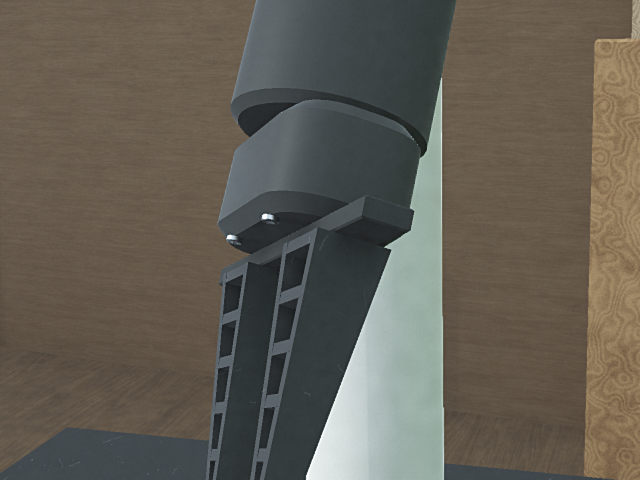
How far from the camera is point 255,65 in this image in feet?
1.123

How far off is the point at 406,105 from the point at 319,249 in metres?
0.057

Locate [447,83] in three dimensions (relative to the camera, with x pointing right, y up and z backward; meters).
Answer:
(0.410, 0.503, -3.877)

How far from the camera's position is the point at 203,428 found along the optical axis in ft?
13.006

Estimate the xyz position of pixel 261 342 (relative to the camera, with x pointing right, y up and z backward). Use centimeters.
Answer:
(-1.7, -3.0, -35.6)

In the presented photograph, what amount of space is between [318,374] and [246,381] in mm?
51

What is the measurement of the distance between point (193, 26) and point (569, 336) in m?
1.689

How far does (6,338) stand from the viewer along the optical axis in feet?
16.203

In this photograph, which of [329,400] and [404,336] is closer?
[329,400]

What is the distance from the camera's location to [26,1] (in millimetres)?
4576

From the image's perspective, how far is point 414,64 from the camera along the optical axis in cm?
34.1

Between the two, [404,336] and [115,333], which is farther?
[115,333]

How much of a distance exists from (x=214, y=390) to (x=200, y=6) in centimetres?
398.6

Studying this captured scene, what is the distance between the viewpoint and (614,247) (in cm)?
210.4

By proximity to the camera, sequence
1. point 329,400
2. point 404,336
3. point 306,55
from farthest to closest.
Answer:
point 404,336 > point 306,55 > point 329,400

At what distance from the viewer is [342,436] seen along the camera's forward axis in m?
0.633

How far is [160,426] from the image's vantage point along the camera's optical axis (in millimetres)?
3991

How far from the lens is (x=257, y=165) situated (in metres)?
0.337

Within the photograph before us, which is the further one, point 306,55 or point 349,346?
point 306,55

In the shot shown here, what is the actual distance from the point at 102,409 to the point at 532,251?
1566mm

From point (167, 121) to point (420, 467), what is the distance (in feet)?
12.583

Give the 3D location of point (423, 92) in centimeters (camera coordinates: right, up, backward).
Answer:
(3.0, 4.2, -34.4)

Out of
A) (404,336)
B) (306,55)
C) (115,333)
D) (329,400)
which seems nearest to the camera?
(329,400)
